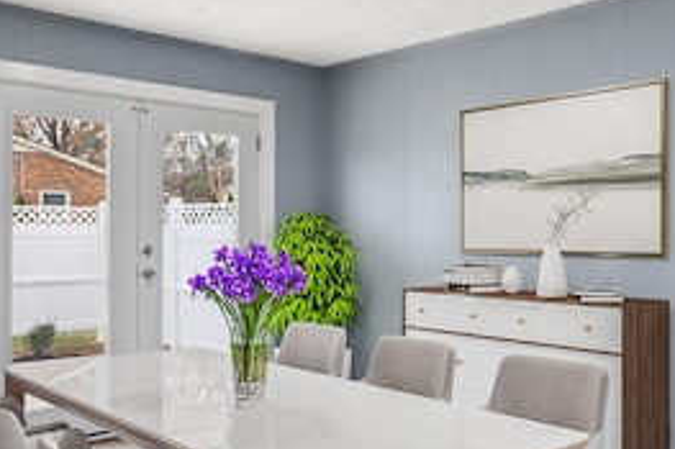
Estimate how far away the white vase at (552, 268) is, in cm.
413.3
